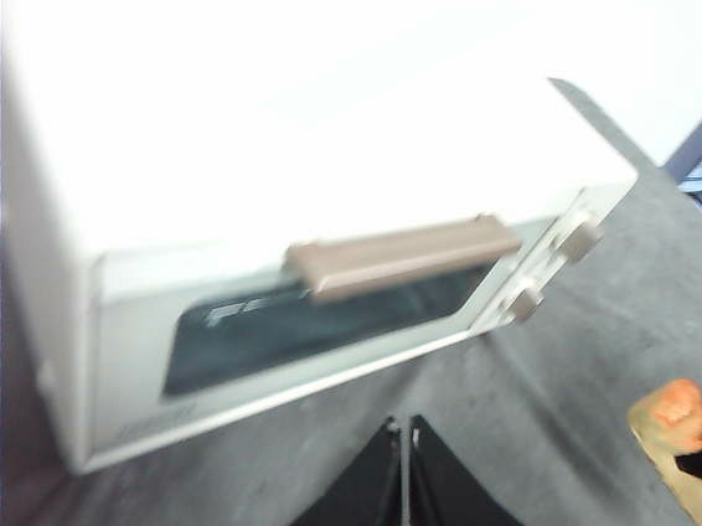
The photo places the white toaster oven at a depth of 0.222 m.
